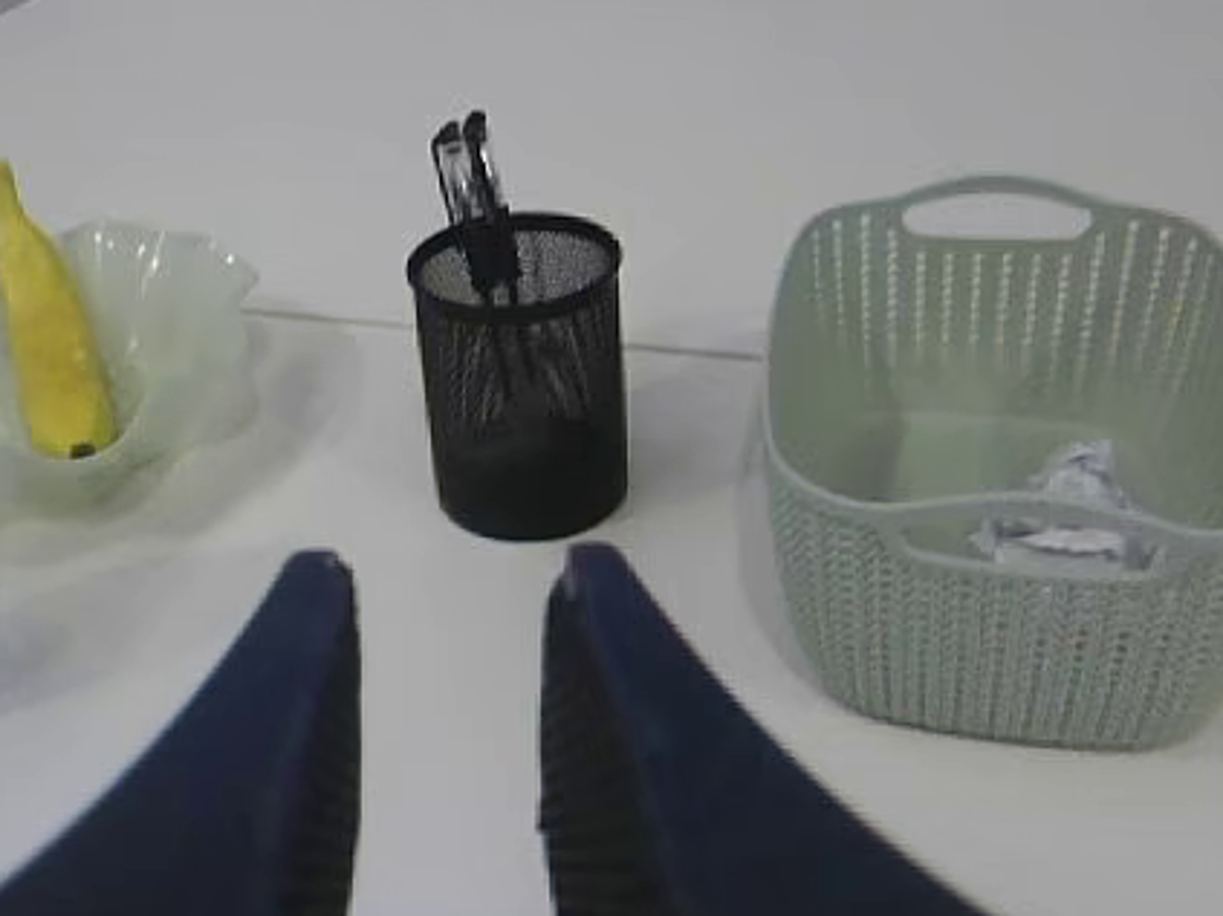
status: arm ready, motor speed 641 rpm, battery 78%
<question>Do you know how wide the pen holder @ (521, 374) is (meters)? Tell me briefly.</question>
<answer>From the image, the width of the pen holder @ (521, 374) is estimated at 0.076 meters.</answer>
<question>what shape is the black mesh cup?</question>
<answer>a cylinder, open at the top</answer>
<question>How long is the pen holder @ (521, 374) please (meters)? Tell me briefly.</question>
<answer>The span of the pen holder @ (521, 374) along its longest direction is 0.130 meters.</answer>
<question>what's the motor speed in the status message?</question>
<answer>641 rpm</answer>
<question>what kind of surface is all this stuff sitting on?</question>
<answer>a plain white surface</answer>
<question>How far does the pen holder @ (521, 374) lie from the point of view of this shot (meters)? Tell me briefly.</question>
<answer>The camera sees the pen holder @ (521, 374) at a depth of 0.518 meters.</answer>
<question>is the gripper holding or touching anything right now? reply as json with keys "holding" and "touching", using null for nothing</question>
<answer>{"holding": null, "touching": null}</answer>
